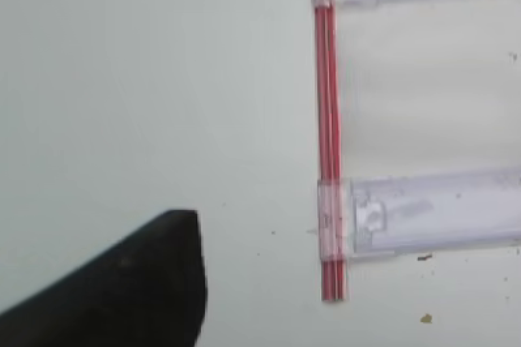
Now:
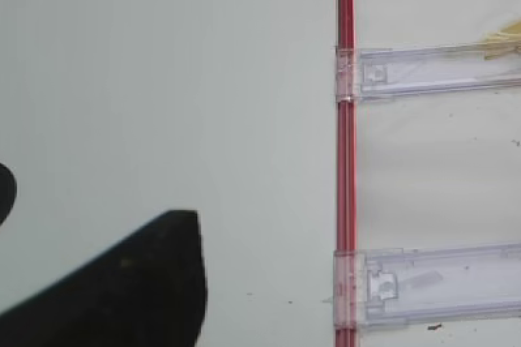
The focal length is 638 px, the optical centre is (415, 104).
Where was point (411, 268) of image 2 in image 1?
[400, 196]
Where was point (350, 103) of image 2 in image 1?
[329, 9]
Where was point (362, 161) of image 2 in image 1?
[344, 77]
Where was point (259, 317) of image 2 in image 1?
[240, 249]
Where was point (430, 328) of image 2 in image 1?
[420, 258]
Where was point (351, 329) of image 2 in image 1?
[339, 261]
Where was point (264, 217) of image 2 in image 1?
[239, 141]
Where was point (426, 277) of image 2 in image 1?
[415, 205]
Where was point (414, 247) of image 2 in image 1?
[402, 173]
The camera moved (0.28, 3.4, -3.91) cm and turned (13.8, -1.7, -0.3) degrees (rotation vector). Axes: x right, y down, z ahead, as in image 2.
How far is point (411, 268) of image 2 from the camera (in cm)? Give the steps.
In image 1: (400, 196)
Lens distortion: small
With the camera's turn undone = (400, 196) rotated by (-13.8, 1.7, 0.3) degrees = (418, 362)
Shift in y = 362 - 268 = 94 px
Pixels from centre = 362 - 104 = 258 px
Depth = (focal length * move down - pixels from centre * move ahead) / shift = (638 * 3.4 - 258 * (-3.91)) / 94 = (2169.2 - (-1008.78)) / 94 = 3177.98 / 94 = 33.8 cm
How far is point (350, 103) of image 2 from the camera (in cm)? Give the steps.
In image 1: (329, 9)
Lens distortion: small
With the camera's turn undone = (329, 9) rotated by (-13.8, 1.7, 0.3) degrees = (349, 163)
Shift in y = 163 - 103 = 60 px
Pixels from centre = 163 - 104 = 59 px
Depth = (focal length * move down - pixels from centre * move ahead) / shift = (638 * 3.4 - 59 * (-3.91)) / 60 = (2169.2 - (-230.69)) / 60 = 2399.89 / 60 = 40.0 cm
